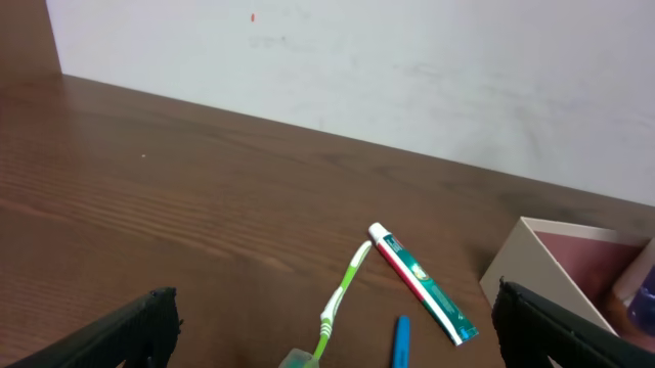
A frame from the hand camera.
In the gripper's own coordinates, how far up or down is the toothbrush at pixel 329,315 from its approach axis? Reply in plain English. The TCP, moving up or down in the gripper's frame to center on the toothbrush at pixel 329,315, needs to go 14.8 cm down.
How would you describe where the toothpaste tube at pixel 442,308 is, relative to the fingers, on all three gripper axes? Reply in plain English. It's 10.2 cm right, 16.1 cm down and 15.0 cm forward.
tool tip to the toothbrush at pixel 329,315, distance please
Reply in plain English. The fingertips are 19.7 cm from the toothbrush at pixel 329,315.
